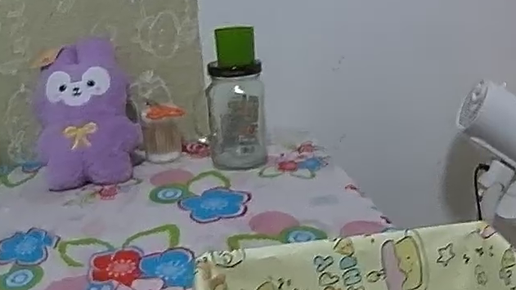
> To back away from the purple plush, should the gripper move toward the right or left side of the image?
right
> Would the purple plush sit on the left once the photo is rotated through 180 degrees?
no
